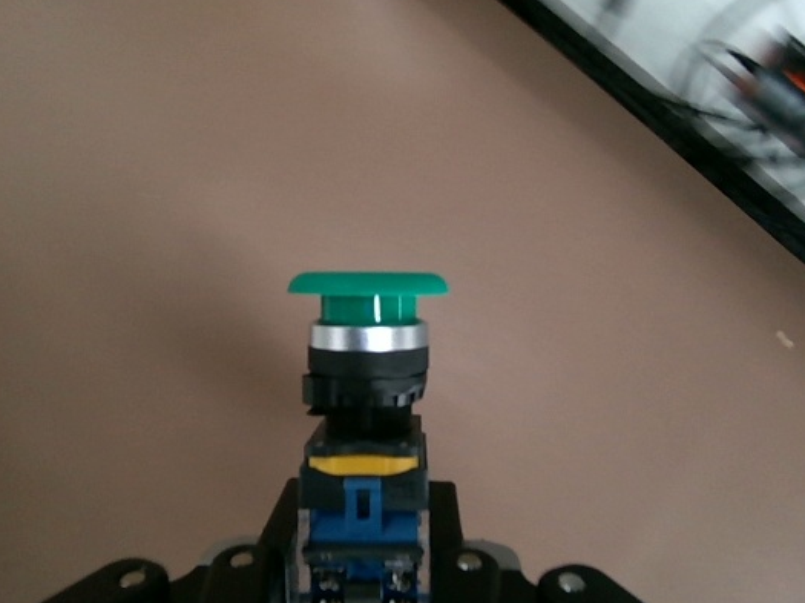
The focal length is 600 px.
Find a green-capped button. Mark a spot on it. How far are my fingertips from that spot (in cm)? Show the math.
Where the fingertips would meet: at (374, 517), depth ≈ 16.4 cm
Green-capped button: at (356, 298), depth ≈ 13.0 cm
Ahead = object depth − fingertip depth = 13.0 − 16.4 = -3.4 cm
Right of the fingertips ≈ -0.2 cm
Down from the fingertips ≈ -6.0 cm
Total distance = √(ahead² + right² + down²) = √((-3.4)² + (-0.2)² + (-6.0)²) = 6.9 cm
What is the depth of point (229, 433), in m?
0.412
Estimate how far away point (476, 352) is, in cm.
43.2
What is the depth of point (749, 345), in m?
0.454
